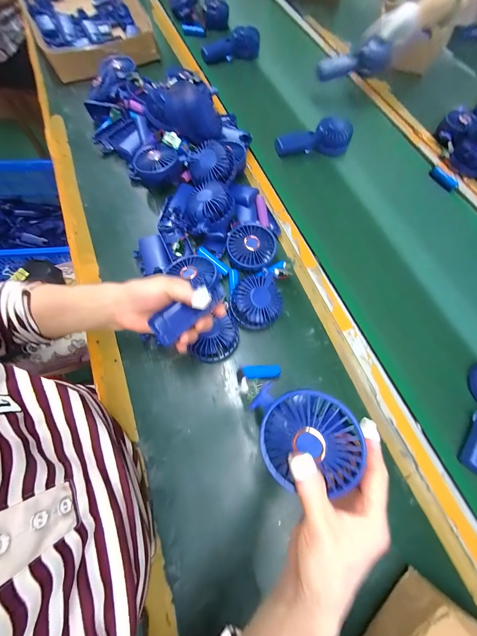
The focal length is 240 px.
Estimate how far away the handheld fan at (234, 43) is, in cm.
69.8
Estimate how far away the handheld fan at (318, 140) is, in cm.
56.4
